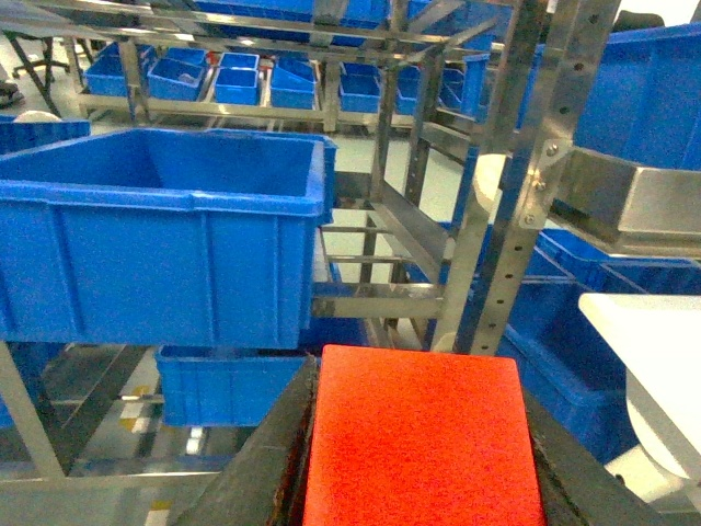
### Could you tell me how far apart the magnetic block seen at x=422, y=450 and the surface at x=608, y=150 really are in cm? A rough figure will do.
69 cm.

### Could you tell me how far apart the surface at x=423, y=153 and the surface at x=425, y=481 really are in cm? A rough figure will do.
119 cm.

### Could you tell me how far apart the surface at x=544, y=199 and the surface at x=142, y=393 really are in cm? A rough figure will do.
115 cm.

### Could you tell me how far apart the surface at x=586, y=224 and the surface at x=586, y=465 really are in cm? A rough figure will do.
57 cm.

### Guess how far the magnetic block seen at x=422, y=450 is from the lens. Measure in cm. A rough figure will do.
7 cm.

